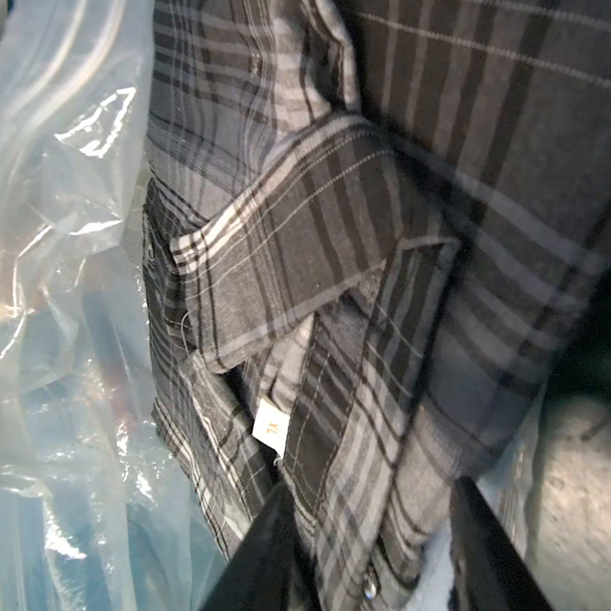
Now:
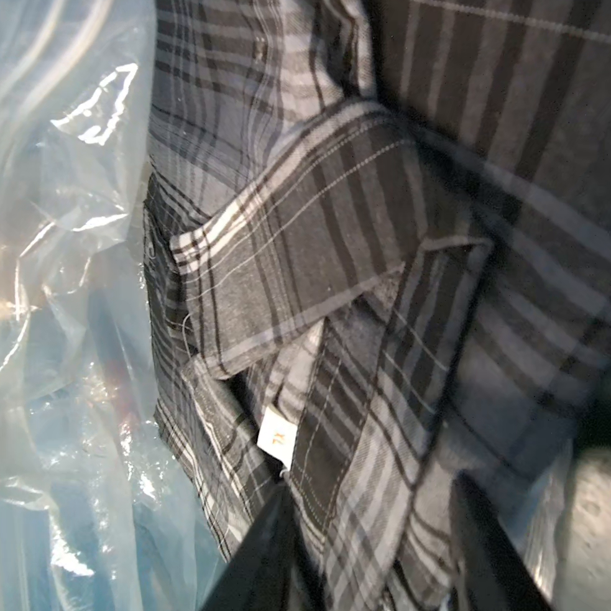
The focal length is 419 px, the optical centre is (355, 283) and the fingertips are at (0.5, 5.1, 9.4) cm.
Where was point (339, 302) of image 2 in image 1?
[327, 298]
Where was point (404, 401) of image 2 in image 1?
[385, 387]
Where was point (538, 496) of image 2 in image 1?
[505, 470]
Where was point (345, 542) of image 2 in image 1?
[334, 523]
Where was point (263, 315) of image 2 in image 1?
[258, 311]
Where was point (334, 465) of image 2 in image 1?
[323, 451]
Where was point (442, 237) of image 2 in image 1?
[416, 237]
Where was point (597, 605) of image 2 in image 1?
[564, 573]
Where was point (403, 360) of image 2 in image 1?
[383, 350]
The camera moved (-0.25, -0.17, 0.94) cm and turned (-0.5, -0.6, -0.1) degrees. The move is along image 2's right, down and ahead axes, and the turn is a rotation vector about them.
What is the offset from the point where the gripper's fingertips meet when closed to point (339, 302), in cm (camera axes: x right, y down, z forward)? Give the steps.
Match in image 1: (327, 298)
Lens distortion: small
Without the rotation = (327, 298) rotated by (0.5, 0.6, 0.1) degrees = (331, 294)
Shift in x = 331 − 339 = -8 px, too small to triangulate
Depth ≈ 10.8 cm
Right of the camera = (x − centre x) × depth / focal length = (339 − 355) × 10.8 / 419 = -0.4 cm
Down from the camera = (y − centre y) × depth / focal length = (302 − 283) × 10.8 / 419 = 0.5 cm
Offset = (right, down, depth) − fingertips = (-0.4, 0.5, 10.8) − (0.5, 5.1, 9.4) = (-0.9, -4.6, 1.4) cm
Would the fingertips close on that exact spot? no
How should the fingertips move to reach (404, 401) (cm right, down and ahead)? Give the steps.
Match in image 1: (385, 387)
Lens distortion: small
Without the rotation = (385, 387) rotated by (0.5, 0.6, 0.1) degrees = (389, 383)
Shift in y = 383 − 401 = -18 px
Pixels from centre = 383 − 283 = 100 px
Depth = (focal length × move down − pixels from centre × move ahead) / shift = (419 × (-0.17) − 100 × 0.94) / (-18) = (-71.23 − 94) / (-18) = -165.23 / (-18) = 9.2 cm
Right of the camera ≈ 1.1 cm
Down from the camera ≈ 2.4 cm
Offset = (right, down, depth) − fingertips = (1.1, 2.4, 9.2) − (0.5, 5.1, 9.4) = (0.6, -2.7, -0.2) cm
Would the fingertips close on that exact spot? no
